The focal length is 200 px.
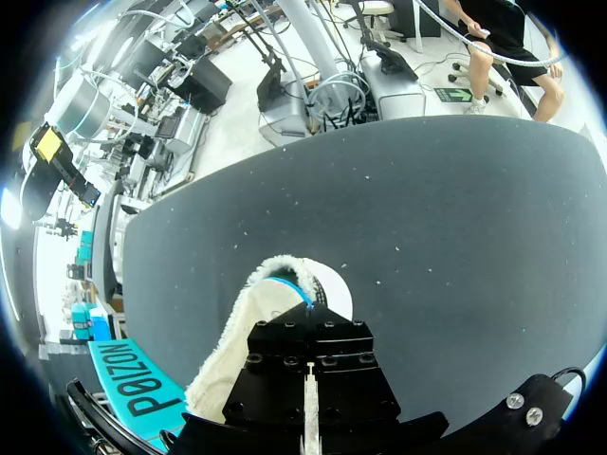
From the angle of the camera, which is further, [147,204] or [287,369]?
[147,204]

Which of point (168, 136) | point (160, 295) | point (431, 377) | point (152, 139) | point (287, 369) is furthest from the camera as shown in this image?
point (152, 139)

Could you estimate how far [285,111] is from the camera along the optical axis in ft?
2.591

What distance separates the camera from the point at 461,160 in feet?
0.440

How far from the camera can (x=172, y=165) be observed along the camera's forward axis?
158.2 cm

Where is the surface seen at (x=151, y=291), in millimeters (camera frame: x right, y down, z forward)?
(-308, 113, 287)

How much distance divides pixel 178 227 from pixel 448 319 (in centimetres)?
35.7

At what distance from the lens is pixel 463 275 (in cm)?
12.2

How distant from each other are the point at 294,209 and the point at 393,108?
32.03 inches

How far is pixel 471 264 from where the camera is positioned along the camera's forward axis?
120mm

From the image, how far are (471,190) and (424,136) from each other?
0.066 metres

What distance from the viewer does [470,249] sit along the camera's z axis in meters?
0.123

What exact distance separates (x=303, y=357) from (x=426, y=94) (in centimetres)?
139.0

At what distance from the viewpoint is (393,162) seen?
0.525 ft

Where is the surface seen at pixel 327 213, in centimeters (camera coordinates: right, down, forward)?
(1.6, -1.7, 17.6)

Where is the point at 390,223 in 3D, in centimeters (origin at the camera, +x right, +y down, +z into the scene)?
(6.5, -0.8, 15.3)

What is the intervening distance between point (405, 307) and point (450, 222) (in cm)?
7.7

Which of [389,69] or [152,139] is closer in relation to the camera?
[389,69]

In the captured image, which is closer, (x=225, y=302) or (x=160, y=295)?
(x=225, y=302)

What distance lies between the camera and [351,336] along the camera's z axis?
0.075 m

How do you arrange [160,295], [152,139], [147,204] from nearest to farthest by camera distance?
1. [160,295]
2. [147,204]
3. [152,139]

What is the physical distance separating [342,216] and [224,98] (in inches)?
85.80

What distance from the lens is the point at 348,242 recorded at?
0.164 meters
